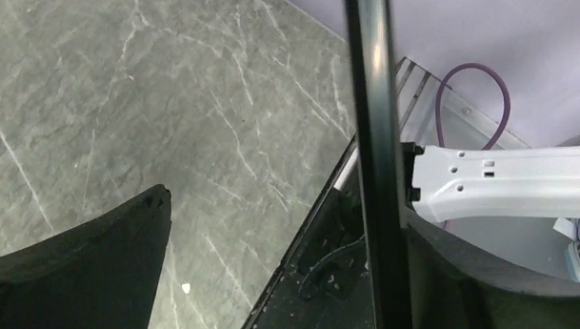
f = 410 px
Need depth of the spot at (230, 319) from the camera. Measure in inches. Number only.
17.5
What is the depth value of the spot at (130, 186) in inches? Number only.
18.2
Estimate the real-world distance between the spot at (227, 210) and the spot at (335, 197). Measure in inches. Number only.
5.5
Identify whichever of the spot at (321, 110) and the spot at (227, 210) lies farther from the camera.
spot at (321, 110)
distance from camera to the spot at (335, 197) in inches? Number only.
20.8
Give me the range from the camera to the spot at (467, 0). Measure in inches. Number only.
21.2
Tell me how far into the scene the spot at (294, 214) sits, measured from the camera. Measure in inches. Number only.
20.1
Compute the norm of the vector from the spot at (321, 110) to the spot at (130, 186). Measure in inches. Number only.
10.7
